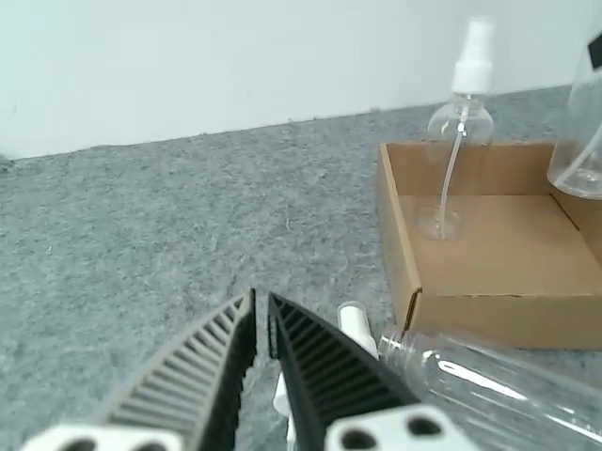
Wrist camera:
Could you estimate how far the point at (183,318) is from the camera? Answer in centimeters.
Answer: Around 25.2 cm.
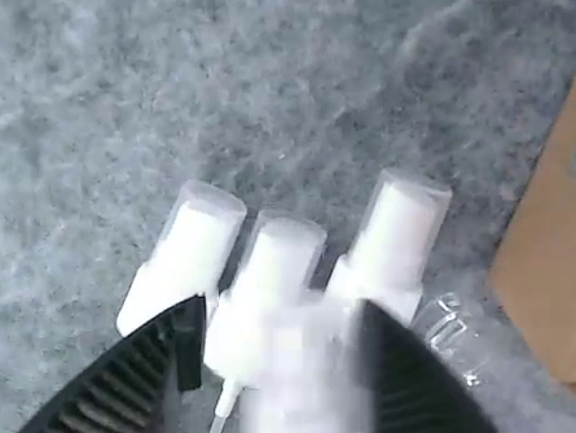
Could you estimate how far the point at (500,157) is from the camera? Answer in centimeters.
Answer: Around 16.9 cm.
